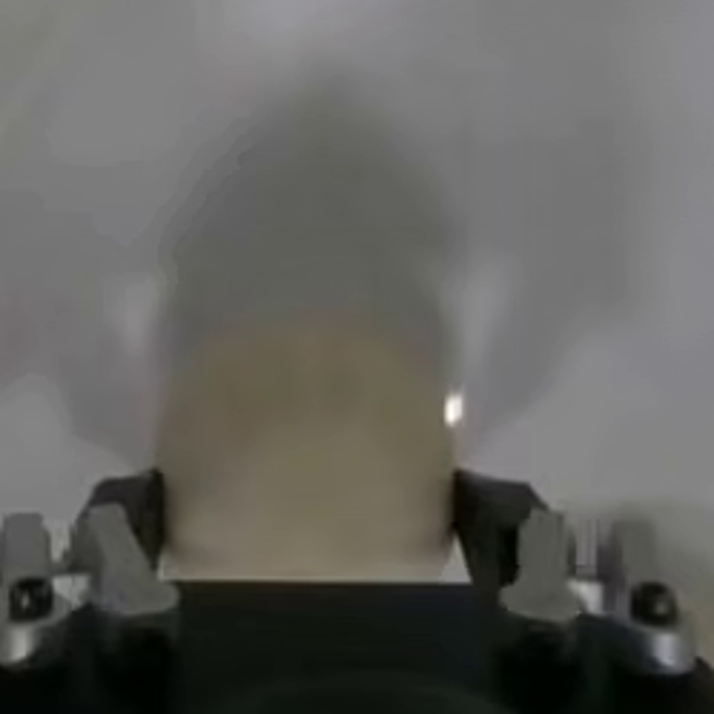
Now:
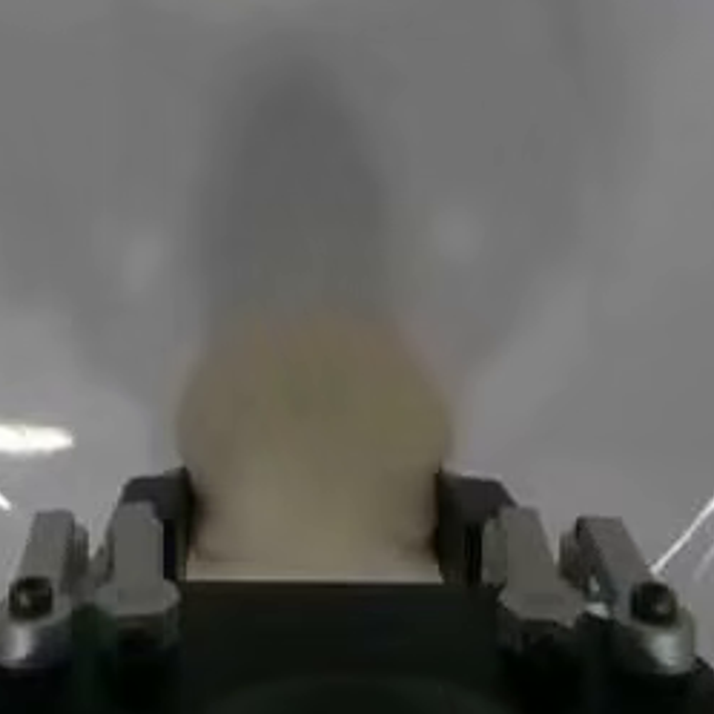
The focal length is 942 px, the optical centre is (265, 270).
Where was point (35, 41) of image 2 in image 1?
[386, 246]
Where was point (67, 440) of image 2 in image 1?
hidden
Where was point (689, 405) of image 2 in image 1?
out of view
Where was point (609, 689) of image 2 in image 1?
on the gripper
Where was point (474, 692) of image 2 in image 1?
on the gripper
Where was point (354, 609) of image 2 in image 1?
on the gripper
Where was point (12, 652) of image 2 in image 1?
on the gripper
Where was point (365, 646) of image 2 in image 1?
on the gripper
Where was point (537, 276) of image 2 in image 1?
out of view
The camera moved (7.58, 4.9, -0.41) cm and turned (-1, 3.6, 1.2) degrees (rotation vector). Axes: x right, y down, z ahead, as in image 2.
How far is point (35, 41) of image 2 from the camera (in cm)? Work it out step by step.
Same point in image 1: (386, 246)
Lens distortion: small
Corrected for the turn = (386, 246) rotated by (1, -3.6, -1.2) degrees = (326, 228)
Shift in x = 326 - 35 = 291 px
Pixels from centre = 326 - 265 = 61 px
Depth = (focal length × move right - pixels from centre × move ahead) / shift = (942 × 7.58 - 61 × (-0.41)) / 291 = (7140.36 - (-25.01)) / 291 = 7165.37 / 291 = 24.6 cm
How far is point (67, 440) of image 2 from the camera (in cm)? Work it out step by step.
Same point in image 1: hidden, so can't triangulate
Depth by eye ≈ 25.3 cm
